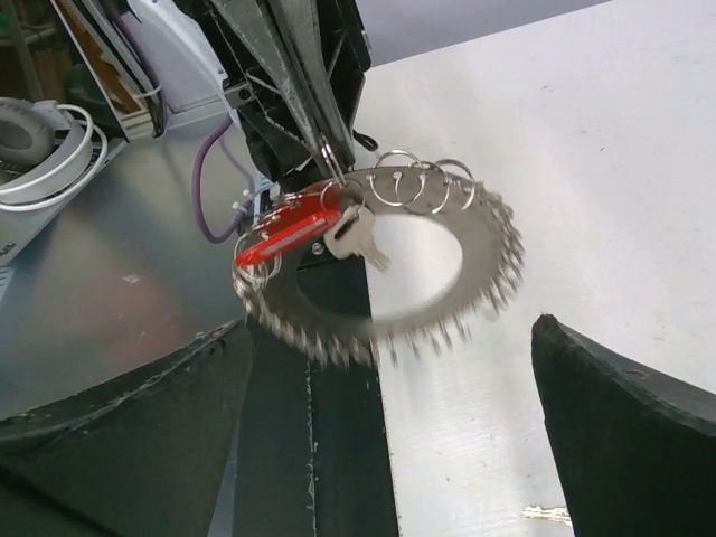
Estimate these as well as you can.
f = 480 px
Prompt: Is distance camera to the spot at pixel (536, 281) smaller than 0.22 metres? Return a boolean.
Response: False

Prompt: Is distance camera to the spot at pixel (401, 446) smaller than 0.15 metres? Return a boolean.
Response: False

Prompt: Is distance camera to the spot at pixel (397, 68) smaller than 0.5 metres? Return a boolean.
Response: False

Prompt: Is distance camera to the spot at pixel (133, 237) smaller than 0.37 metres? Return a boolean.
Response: False

